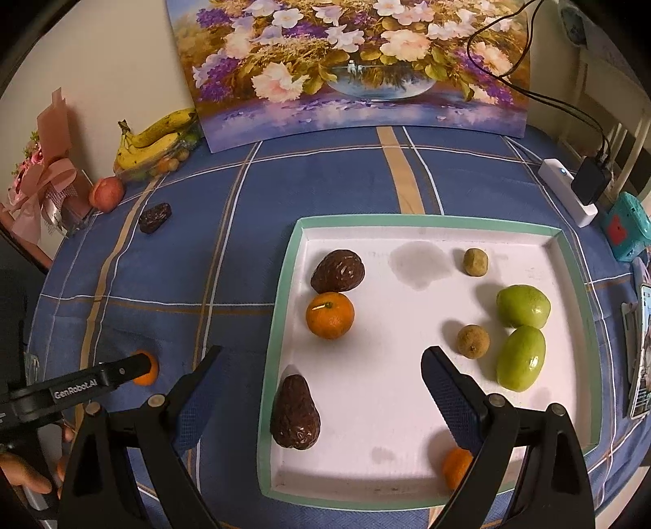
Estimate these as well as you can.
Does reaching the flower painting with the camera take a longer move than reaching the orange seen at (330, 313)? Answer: yes
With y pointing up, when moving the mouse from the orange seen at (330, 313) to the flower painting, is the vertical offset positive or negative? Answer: positive
